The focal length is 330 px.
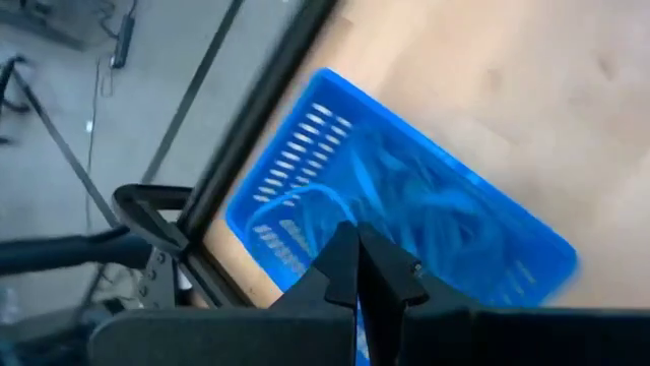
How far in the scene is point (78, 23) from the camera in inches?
86.37

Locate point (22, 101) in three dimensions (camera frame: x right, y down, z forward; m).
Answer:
(-2.435, -0.678, 2.601)

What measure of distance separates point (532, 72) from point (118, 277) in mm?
2496

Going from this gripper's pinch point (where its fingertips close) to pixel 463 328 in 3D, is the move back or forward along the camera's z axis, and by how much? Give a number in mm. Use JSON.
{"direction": "back", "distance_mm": 70}

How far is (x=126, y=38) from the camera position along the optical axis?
188.8 cm

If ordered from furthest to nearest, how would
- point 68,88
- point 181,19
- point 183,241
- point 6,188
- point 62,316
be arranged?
point 6,188 > point 68,88 > point 62,316 > point 181,19 > point 183,241

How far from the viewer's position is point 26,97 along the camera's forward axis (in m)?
2.573

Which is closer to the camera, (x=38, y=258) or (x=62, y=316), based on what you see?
(x=38, y=258)

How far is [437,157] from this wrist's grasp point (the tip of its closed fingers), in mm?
65

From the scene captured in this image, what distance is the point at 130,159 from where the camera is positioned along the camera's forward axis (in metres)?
1.880

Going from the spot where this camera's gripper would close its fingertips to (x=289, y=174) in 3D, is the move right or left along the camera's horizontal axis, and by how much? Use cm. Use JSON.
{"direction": "left", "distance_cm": 3.5}

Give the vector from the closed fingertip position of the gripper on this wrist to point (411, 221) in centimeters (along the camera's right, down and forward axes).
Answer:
(3.8, 0.1, 7.8)

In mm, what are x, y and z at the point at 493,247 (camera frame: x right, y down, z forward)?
(89, 33, 175)

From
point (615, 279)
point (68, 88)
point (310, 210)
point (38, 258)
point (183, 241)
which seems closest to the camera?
point (615, 279)

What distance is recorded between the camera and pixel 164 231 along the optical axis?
27.8 centimetres

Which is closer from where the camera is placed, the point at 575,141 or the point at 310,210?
the point at 575,141

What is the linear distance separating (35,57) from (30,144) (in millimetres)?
671

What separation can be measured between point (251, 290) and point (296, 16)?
0.212 meters

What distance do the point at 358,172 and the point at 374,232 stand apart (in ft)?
0.387

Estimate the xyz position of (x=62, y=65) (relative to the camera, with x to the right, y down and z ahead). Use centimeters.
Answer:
(-188.5, -85.6, 231.1)

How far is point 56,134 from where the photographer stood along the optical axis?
91.96 inches

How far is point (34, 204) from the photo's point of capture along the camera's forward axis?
2485 millimetres

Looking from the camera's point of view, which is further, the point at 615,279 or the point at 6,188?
the point at 6,188

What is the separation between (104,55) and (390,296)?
8.420 feet

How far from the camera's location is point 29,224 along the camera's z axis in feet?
8.260

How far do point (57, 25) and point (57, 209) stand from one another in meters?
1.316

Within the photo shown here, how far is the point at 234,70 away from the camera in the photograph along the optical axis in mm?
1498
